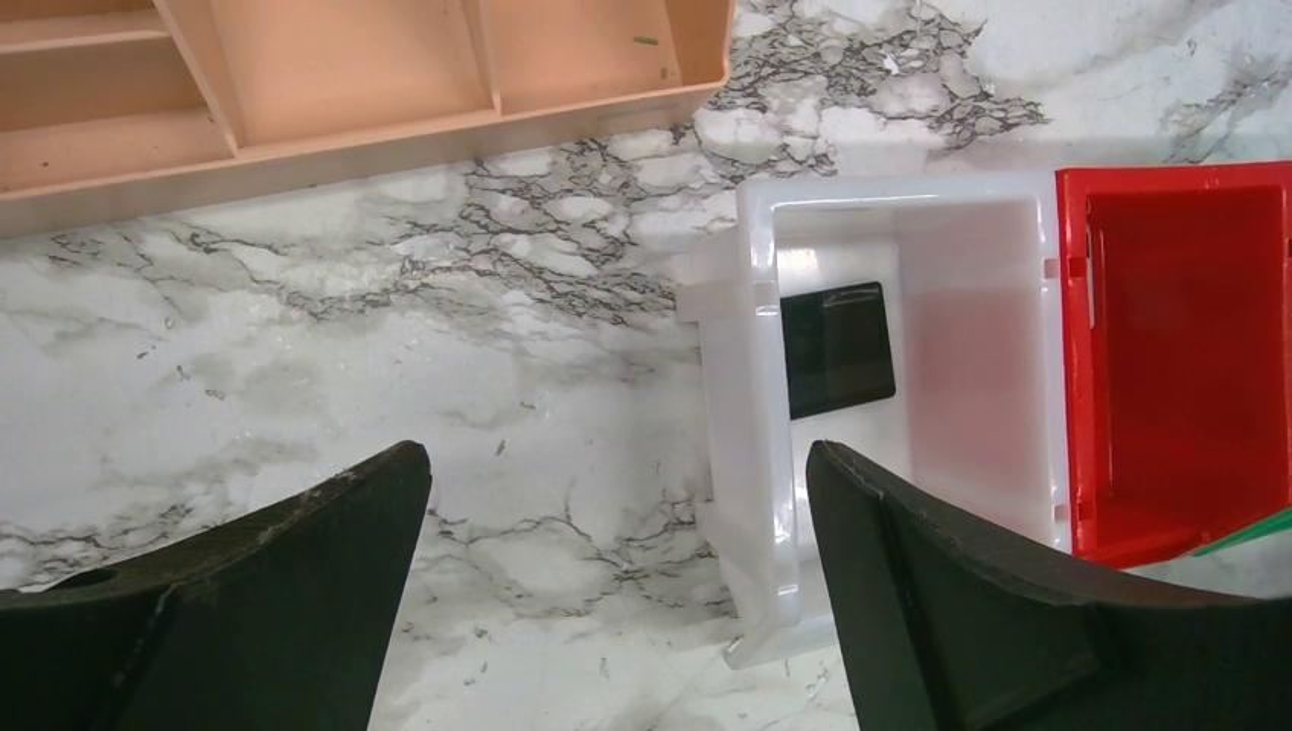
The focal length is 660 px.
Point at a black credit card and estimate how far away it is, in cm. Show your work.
Position in the image: (837, 347)
Edge pixels: (827, 289), (843, 407)
Span in pixels = √((843 − 827)² + (407 − 289)²) = 119 px
Physical span ≈ 5.3 cm
Distance = focal length × physical span / span in pixels = 660 × 5.3 / 119 = 29.4 cm
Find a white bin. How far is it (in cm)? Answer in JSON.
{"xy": [756, 457], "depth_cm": 21.3}
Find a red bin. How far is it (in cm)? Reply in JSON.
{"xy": [1175, 351], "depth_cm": 30.6}
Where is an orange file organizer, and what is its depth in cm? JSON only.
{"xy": [351, 93], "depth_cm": 23.7}
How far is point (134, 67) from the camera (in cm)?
18.5
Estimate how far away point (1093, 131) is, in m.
0.33
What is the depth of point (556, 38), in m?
0.26
